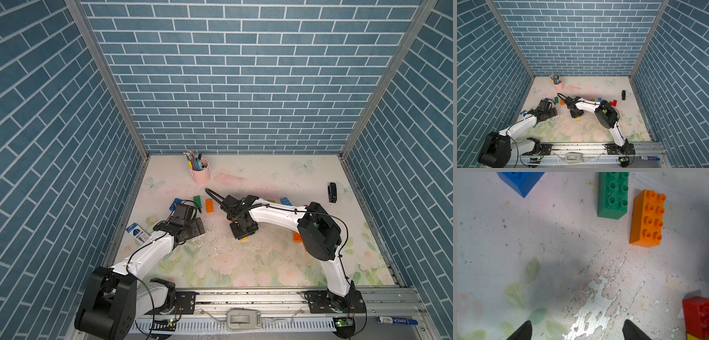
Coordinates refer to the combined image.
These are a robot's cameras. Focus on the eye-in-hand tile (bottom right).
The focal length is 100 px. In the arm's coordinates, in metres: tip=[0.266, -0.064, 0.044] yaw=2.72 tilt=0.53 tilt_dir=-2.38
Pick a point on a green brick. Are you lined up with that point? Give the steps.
Green brick: at (612, 194)
Where the gripper would land: (571, 306)
Offset right in the image: about 0.048 m
Offset up in the image: about 0.130 m
Image right, in the arm's axes = (cos(yaw), sin(yaw)) = (cos(2.72), sin(2.72)) = (-0.912, 0.409)
Image up, in the arm's axes = (-sin(yaw), cos(yaw)) = (-0.409, -0.912)
Move = offset right * image right + offset up * image up = 0.048 * (-0.912, 0.409) + 0.130 * (-0.409, -0.912) = (-0.097, -0.099) m
New position = tip + move = (0.266, -0.064) + (-0.097, -0.099) = (0.169, -0.163) m
Length of the move = sqrt((-0.097)^2 + (-0.099)^2) = 0.139 m
Lined up (within 0.02 m)? 0.139 >= 0.02, so no
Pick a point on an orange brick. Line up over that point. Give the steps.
Orange brick: at (647, 217)
Where the gripper would land: (571, 306)
Offset right in the image: about 0.091 m
Offset up in the image: about 0.104 m
Image right, in the arm's axes = (cos(yaw), sin(yaw)) = (cos(2.72), sin(2.72)) = (-0.912, 0.409)
Image up, in the arm's axes = (-sin(yaw), cos(yaw)) = (-0.409, -0.912)
Move = offset right * image right + offset up * image up = 0.091 * (-0.912, 0.409) + 0.104 * (-0.409, -0.912) = (-0.126, -0.058) m
New position = tip + move = (0.266, -0.064) + (-0.126, -0.058) = (0.140, -0.122) m
Length of the move = sqrt((-0.126)^2 + (-0.058)^2) = 0.139 m
Lined up to begin with (within 0.02 m)? 0.139 >= 0.02, so no
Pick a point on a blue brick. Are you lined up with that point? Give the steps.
Blue brick: at (521, 179)
Where the gripper would land: (571, 306)
Offset right in the image: about -0.054 m
Offset up in the image: about 0.133 m
Image right, in the arm's axes = (cos(yaw), sin(yaw)) = (cos(2.72), sin(2.72)) = (-0.912, 0.409)
Image up, in the arm's axes = (-sin(yaw), cos(yaw)) = (-0.409, -0.912)
Move = offset right * image right + offset up * image up = -0.054 * (-0.912, 0.409) + 0.133 * (-0.409, -0.912) = (-0.005, -0.143) m
New position = tip + move = (0.266, -0.064) + (-0.005, -0.143) = (0.261, -0.207) m
Length of the move = sqrt((-0.005)^2 + (-0.143)^2) = 0.143 m
Lined up (within 0.02 m)? 0.143 >= 0.02, so no
